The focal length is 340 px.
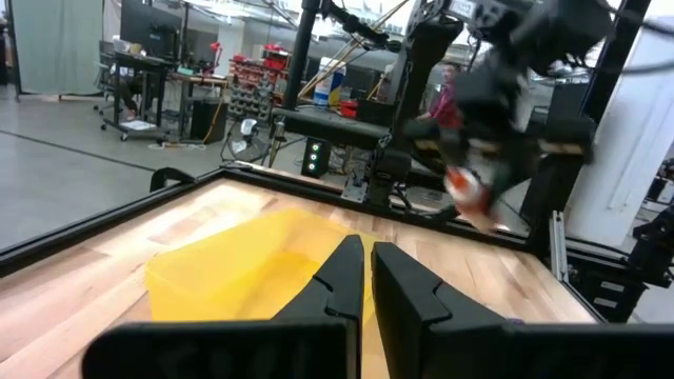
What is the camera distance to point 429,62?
64.6 centimetres

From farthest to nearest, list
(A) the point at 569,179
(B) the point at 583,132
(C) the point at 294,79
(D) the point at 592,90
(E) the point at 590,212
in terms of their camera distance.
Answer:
1. (E) the point at 590,212
2. (C) the point at 294,79
3. (A) the point at 569,179
4. (D) the point at 592,90
5. (B) the point at 583,132

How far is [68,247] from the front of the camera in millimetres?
482

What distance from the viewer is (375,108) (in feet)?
3.810

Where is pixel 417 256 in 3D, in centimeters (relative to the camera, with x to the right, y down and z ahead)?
(16.5, 13.6, 72.8)

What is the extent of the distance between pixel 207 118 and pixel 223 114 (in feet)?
0.601

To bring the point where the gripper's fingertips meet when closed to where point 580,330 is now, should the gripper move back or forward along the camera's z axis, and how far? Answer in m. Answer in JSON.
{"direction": "back", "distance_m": 0.073}

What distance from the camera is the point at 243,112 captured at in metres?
3.807

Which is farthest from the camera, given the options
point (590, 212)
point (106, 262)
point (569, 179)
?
point (590, 212)

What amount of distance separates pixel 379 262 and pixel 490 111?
0.289 m

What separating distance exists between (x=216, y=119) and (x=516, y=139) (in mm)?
3962

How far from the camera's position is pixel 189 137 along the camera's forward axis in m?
3.854

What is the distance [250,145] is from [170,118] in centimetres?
140.5

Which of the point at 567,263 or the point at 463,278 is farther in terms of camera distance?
the point at 567,263

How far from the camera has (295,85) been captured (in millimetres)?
1040

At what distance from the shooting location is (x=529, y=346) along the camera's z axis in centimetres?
3.7

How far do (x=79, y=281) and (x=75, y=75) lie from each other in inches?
206.12

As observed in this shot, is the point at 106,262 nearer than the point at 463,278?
Yes

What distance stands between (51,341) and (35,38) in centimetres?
541.0

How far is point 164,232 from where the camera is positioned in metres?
0.575

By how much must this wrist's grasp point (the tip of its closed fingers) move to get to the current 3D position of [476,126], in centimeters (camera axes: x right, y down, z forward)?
(12.6, -8.5, 23.0)

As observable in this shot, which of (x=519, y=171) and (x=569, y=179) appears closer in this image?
(x=519, y=171)

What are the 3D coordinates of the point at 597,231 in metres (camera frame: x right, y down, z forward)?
(2.621, 0.390, 3.435)

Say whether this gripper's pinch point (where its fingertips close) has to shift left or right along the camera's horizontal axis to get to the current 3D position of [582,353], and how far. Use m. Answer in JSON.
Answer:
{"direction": "right", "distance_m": 0.017}

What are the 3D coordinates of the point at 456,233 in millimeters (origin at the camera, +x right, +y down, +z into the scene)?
(310, 107, 907)

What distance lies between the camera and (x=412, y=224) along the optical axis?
0.893m

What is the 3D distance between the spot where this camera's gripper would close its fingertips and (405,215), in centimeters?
82.2
